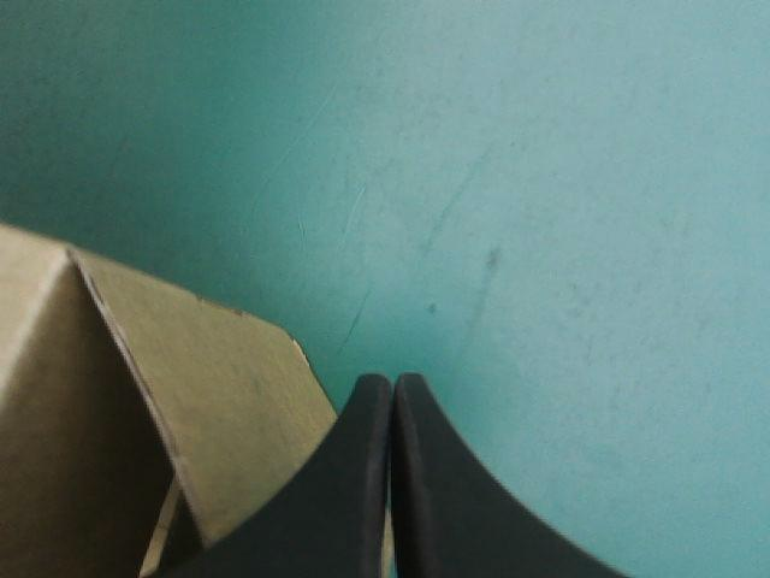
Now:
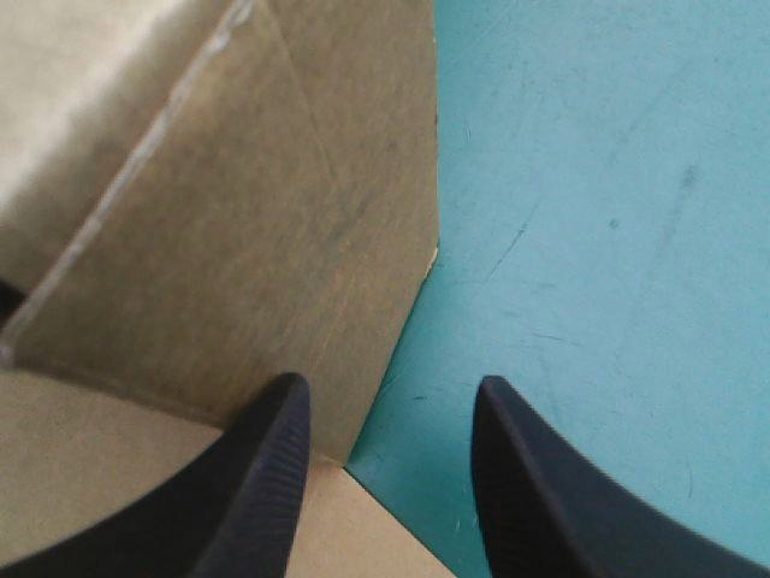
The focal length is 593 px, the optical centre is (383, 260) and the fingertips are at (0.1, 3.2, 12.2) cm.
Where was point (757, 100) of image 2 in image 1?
[549, 181]
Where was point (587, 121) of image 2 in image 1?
[406, 211]
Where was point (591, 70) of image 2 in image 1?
[406, 161]
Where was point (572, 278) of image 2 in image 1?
[402, 360]
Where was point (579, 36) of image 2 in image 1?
[393, 126]
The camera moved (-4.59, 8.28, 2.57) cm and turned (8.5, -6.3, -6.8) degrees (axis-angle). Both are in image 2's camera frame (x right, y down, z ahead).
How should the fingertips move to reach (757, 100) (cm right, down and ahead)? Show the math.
Same point in image 1: (549, 181)
Lens distortion: small
Corrected for the turn = (549, 181) rotated by (-8.5, 6.3, 6.8) degrees = (624, 293)
Disparity in y = 293 - 100 = 193 px
Pixels from centre = 293 - 260 = 33 px
Depth = (focal length * move down - pixels from centre * move ahead) / disparity = (593 * 8.28 - 33 * 2.57) / 193 = (4910.04 - 84.81) / 193 = 4825.23 / 193 = 25.0 cm
Right of the camera ≈ 15.6 cm
Down from the camera ≈ -6.7 cm
From the fingertips = (right, down, depth) - fingertips = (15.6, -6.7, 25.0) - (0.1, 3.2, 12.2) = (15.5, -9.9, 12.8) cm
Would closing now pinch that exact spot? no
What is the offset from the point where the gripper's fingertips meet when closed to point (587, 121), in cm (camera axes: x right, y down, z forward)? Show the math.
Same point in image 1: (406, 211)
Lens distortion: small
Corrected for the turn = (406, 211) rotated by (-8.5, 6.3, 6.8) degrees = (472, 306)
Disparity in y = 306 - 121 = 185 px
Pixels from centre = 306 - 260 = 46 px
Depth = (focal length * move down - pixels from centre * move ahead) / disparity = (593 * 8.28 - 46 * 2.57) / 185 = (4910.04 - 118.22) / 185 = 4791.82 / 185 = 25.9 cm
Right of the camera = (x - centre x) * depth / focal length = (587 - 383) * 25.9 / 593 = 8.9 cm
Down from the camera = (y - centre y) * depth / focal length = (121 - 260) * 25.9 / 593 = -6.1 cm
From the fingertips = (right, down, depth) - fingertips = (8.9, -6.1, 25.9) - (0.1, 3.2, 12.2) = (8.8, -9.3, 13.7) cm
Would closing now pinch that exact spot? no
